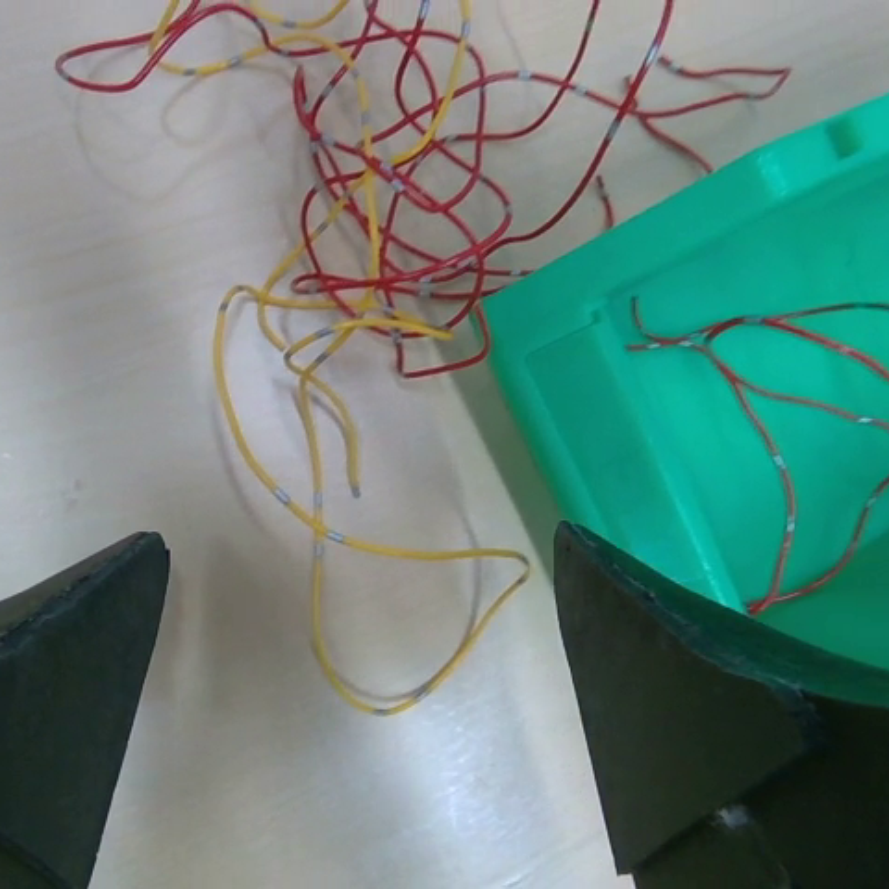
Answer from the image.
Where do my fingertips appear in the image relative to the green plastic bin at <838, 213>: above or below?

The fingertips appear below the green plastic bin at <838, 213> in the image.

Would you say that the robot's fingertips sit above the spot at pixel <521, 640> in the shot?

Yes.

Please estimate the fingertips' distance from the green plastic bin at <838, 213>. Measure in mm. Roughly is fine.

Estimated at 178 mm.

